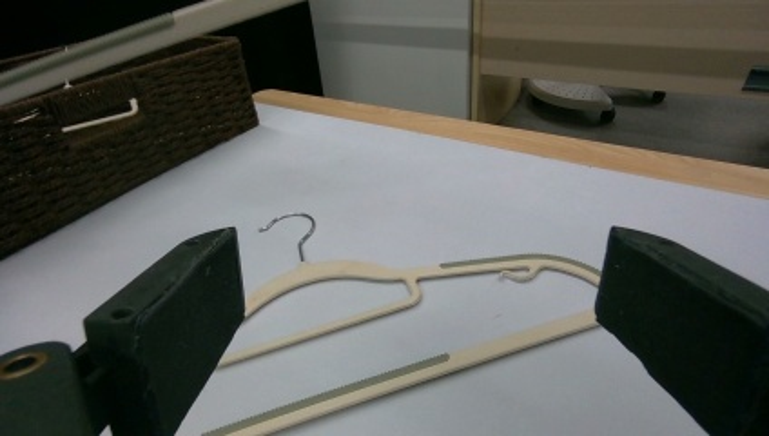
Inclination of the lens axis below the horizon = 37°
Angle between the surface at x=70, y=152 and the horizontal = 90°
